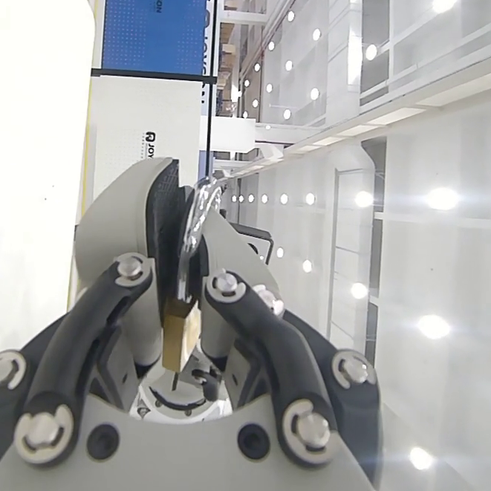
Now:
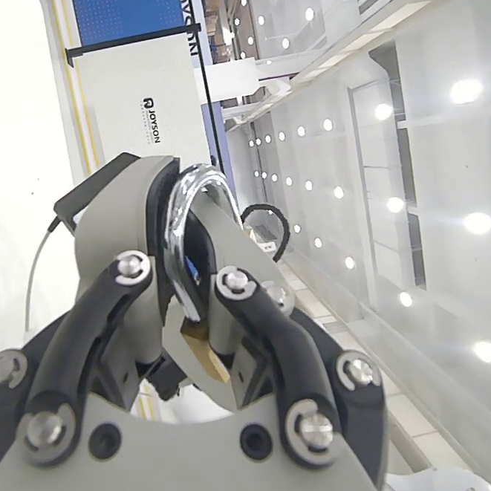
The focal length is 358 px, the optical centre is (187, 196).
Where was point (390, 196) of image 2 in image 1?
[355, 281]
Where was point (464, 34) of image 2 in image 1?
[450, 147]
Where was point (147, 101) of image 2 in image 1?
[149, 134]
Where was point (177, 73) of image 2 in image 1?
[182, 115]
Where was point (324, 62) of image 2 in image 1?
[318, 140]
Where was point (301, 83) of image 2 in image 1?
[294, 154]
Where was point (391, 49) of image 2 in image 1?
[381, 144]
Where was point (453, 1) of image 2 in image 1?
[446, 115]
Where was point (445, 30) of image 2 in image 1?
[434, 139]
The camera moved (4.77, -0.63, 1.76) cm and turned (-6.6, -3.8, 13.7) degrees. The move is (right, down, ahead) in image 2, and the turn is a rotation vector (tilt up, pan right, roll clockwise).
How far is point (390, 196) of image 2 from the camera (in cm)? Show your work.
In image 1: (355, 281)
Lens distortion: small
Corrected for the turn = (355, 281) rotated by (6.6, 3.8, -13.7) degrees = (393, 195)
Shift in x = 393 - 390 = 3 px, too small to triangulate
Depth ≈ 545.4 cm
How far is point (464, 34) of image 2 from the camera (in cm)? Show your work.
In image 1: (450, 147)
Lens distortion: too large to triangulate
Depth ≈ 389.9 cm
